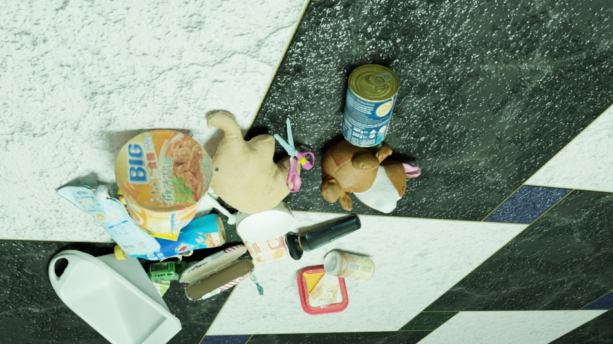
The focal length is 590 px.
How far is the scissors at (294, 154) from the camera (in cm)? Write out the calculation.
Edges: (287, 117), (294, 192)
True size across the line of sight ≈ 12.8 cm
Size in the image = √((294 − 287)² + (192 − 117)²) = 75 px
Depth = focal length × true size / size in the image = 590 × 12.8 / 75 = 100.7 cm
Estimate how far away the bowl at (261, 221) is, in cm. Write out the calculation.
Edges: (236, 230), (293, 216)
True size across the line of sight ≈ 11.4 cm
Size in the image = √((293 − 236)² + (230 − 216)²) = 59 px
Depth = focal length × true size / size in the image = 590 × 11.4 / 59 = 114.0 cm
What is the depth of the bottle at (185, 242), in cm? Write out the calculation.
Edges: (125, 257), (223, 225)
True size across the line of sight ≈ 20.4 cm
Size in the image = √((223 − 125)² + (257 − 225)²) = 103 px
Depth = focal length × true size / size in the image = 590 × 20.4 / 103 = 116.9 cm
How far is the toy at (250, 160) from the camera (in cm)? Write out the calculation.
Edges: (231, 113), (231, 207)
True size across the line of sight ≈ 15.8 cm
Size in the image = 207 − 113 = 94 px
Depth = focal length × true size / size in the image = 590 × 15.8 / 94 = 99.2 cm
